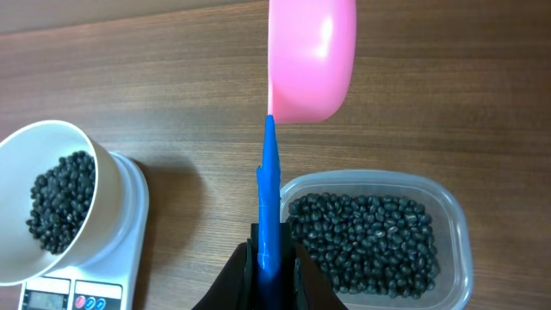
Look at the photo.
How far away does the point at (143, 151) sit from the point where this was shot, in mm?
390 millimeters
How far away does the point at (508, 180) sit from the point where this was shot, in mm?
283 millimeters
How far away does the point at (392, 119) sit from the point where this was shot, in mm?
328 millimeters
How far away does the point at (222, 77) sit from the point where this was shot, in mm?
398 millimeters
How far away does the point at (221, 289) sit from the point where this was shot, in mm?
63 millimeters
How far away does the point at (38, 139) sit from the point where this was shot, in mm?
325 millimeters
